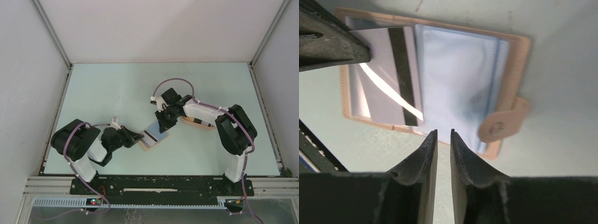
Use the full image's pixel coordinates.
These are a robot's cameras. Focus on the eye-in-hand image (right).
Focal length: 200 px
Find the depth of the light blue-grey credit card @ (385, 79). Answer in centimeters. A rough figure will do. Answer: Approximately 17 cm.
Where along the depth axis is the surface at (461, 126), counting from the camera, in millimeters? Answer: It's about 169 mm away.
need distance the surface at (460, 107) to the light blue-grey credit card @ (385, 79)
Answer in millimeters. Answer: The distance is about 68 mm.
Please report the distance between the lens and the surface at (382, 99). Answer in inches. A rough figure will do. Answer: It's 7 in away.
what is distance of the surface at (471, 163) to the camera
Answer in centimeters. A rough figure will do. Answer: Roughly 9 cm.
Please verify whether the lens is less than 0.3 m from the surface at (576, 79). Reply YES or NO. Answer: YES.
